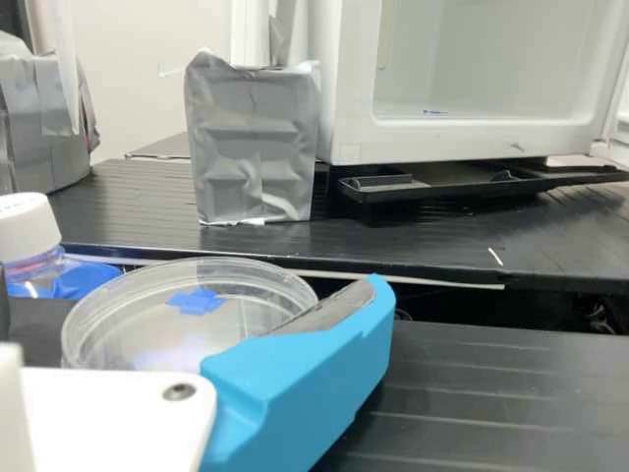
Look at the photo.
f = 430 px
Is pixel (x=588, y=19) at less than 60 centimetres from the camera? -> Yes
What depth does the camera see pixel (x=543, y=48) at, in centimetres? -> Around 49.0 centimetres.
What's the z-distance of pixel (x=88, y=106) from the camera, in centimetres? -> About 46.7 centimetres from the camera.
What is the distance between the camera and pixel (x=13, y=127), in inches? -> Close to 13.5 inches.
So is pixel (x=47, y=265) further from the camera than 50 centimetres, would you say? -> No
